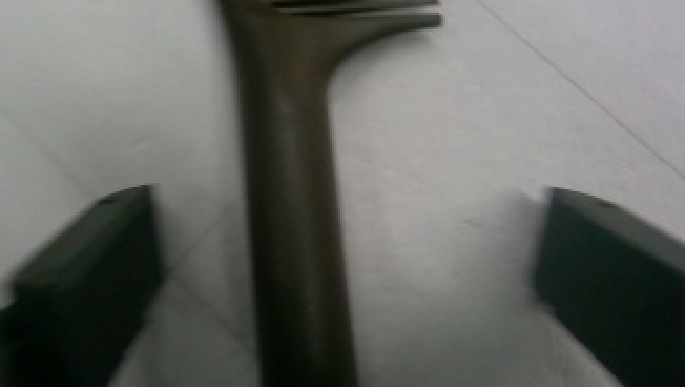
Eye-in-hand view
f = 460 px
Point to the handle, then give the depth in cm. -> (291, 253), 9 cm
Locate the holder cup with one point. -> Holder cup not found
distance camera the spot at pixel (232, 62)
Roughly is fine. -> About 10 cm
